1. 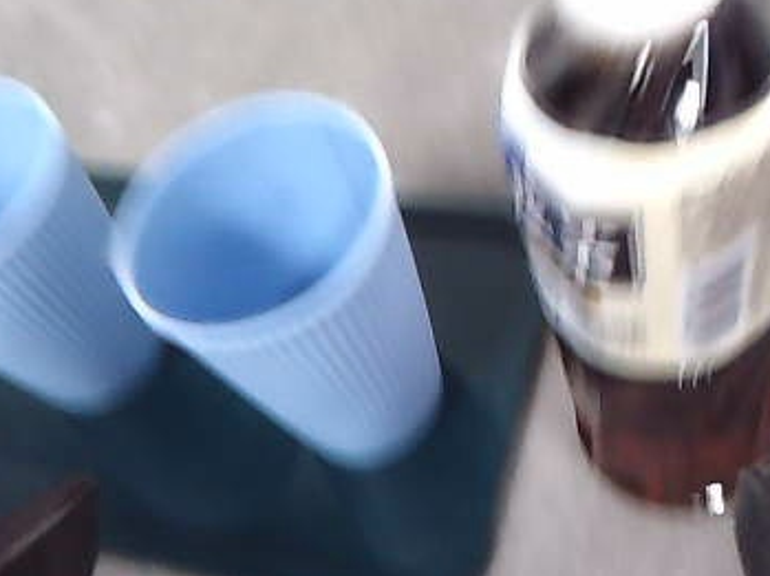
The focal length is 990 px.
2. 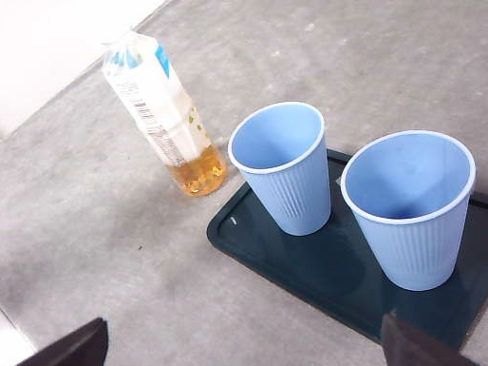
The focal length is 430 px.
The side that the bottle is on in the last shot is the left.
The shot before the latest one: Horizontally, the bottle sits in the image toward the right.
